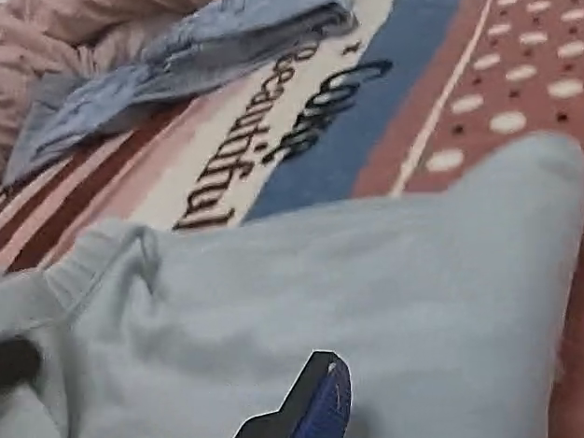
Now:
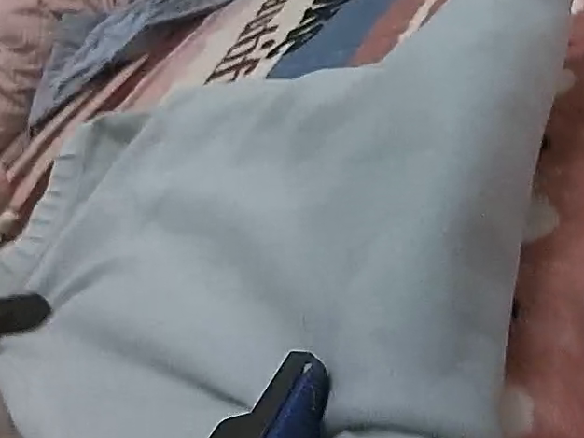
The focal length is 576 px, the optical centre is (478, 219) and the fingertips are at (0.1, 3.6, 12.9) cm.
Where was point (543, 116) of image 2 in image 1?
[566, 289]
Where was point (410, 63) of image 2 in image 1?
[435, 220]
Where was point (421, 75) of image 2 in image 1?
[447, 233]
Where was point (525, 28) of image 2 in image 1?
[553, 206]
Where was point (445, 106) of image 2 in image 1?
[476, 270]
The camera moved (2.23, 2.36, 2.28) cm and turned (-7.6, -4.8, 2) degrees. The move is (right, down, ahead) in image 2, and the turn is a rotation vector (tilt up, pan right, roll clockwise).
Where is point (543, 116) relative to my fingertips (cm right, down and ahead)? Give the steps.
In image 1: (566, 289)
Lens distortion: small
Corrected for the turn = (566, 289) rotated by (7.6, 4.8, -2) degrees = (616, 209)
Disparity in y = 209 - 116 = 93 px
Pixels from centre = 209 - 219 = -10 px
Depth = (focal length × move down - pixels from centre × move ahead) / disparity = (576 × 2.36 - (-10) × 2.28) / 93 = (1359.36 - (-22.8)) / 93 = 1382.16 / 93 = 14.9 cm
Right of the camera = (x - centre x) × depth / focal length = (543 - 478) × 14.9 / 576 = 1.7 cm
Down from the camera = (y - centre y) × depth / focal length = (116 - 219) × 14.9 / 576 = -2.7 cm
From the fingertips = (right, down, depth) - fingertips = (1.7, -2.7, 14.9) - (0.1, 3.6, 12.9) = (1.6, -6.3, 2.0) cm
Would the fingertips close on that exact spot? no
